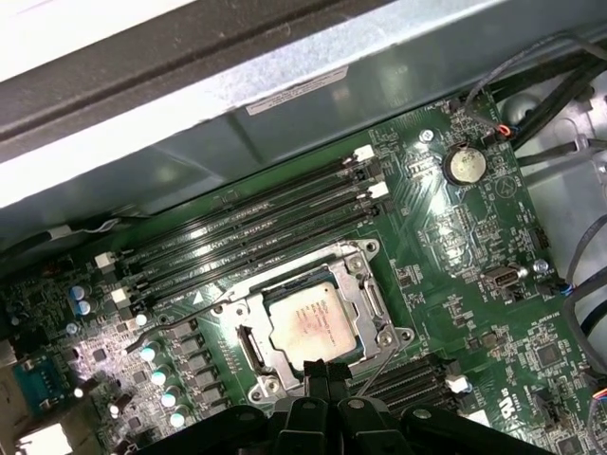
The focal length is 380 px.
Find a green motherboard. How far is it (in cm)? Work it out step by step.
Location: (424, 196)
Edges: (96, 406), (551, 265)
Size in the image = sqrt((551 - 96)**2 + (406 - 265)**2) = 476 px
Physical size ~ 27.7 cm
Depth = focal length * physical size / size in the image = 380 * 27.7 / 476 = 22.1 cm
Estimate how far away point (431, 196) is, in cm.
21.4
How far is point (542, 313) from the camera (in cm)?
21.8
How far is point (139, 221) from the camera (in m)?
0.211
